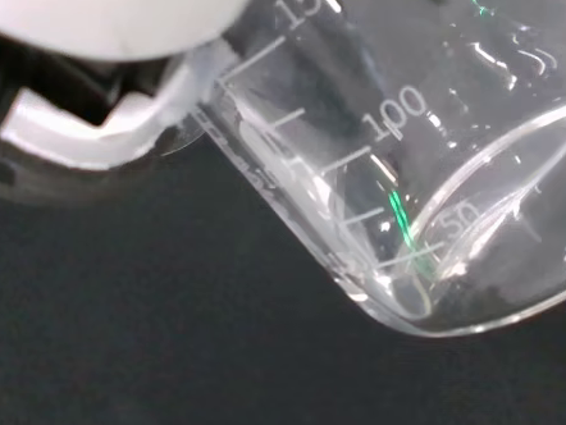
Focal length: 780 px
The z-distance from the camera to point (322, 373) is 234 millimeters.
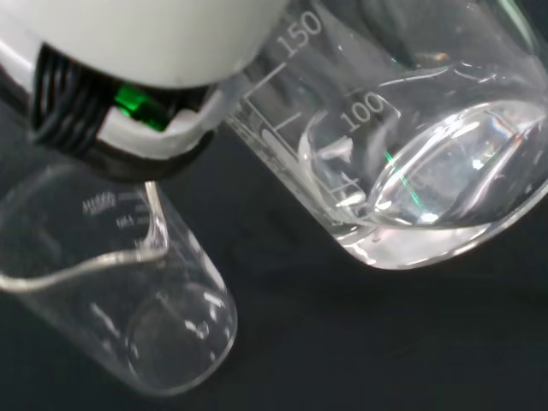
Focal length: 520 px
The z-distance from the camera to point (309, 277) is 266 millimeters.
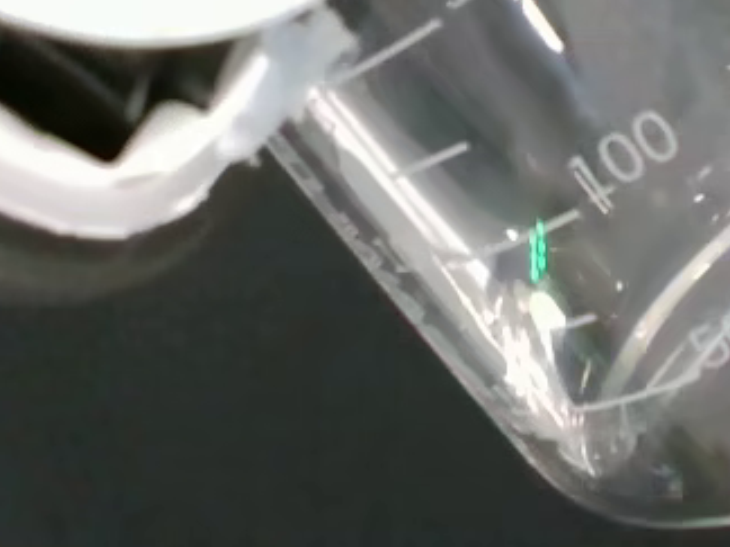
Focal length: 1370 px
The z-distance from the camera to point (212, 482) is 239 millimeters.
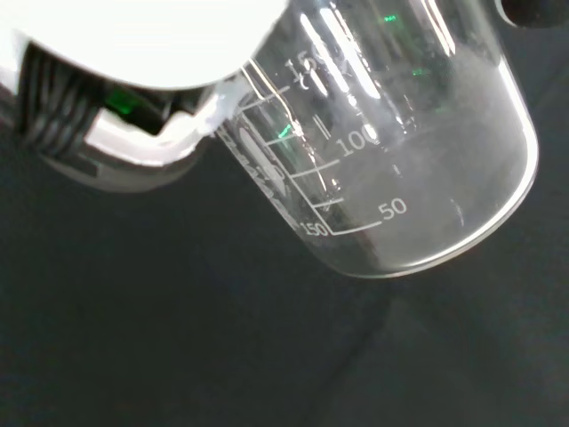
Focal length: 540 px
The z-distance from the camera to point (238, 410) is 282 millimeters.
